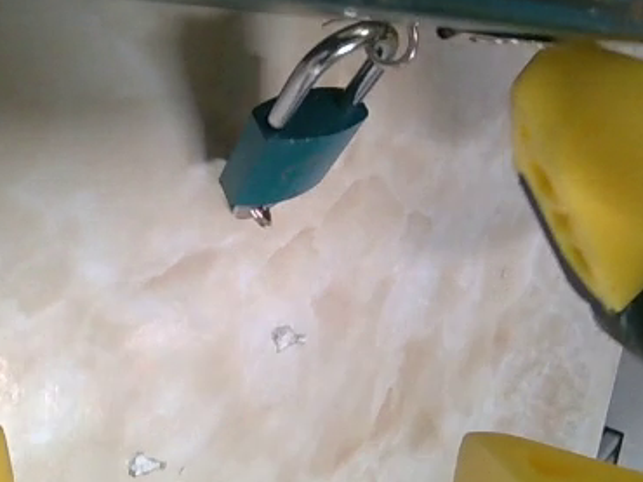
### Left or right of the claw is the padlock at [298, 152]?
I'm going with right.

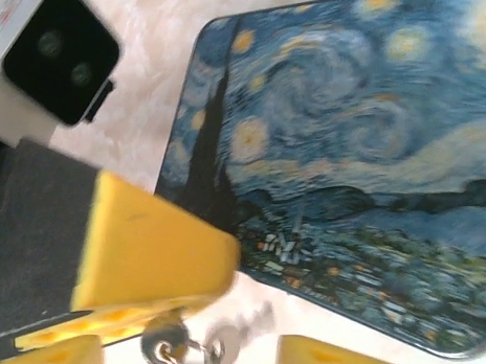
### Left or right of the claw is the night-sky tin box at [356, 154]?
I'm going with right.

